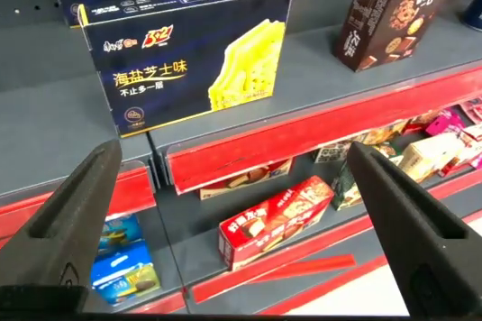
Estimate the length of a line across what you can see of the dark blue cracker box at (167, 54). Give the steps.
Real size ≈ 14.0 cm
Edge pixels: (98, 72), (285, 25)
Size in pixels = √((285 - 98)² + (72 - 25)²) = 193 px
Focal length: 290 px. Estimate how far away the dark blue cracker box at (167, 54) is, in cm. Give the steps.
Depth = focal length × real size / size in pixels = 290 × 14.0 / 193 = 21.0 cm
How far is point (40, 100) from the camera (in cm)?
27.5
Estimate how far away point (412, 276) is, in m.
0.082
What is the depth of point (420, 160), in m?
0.585
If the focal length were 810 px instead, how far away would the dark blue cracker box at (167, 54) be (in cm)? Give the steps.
Depth = focal length × real size / size in pixels = 810 × 14.0 / 193 = 58.8 cm
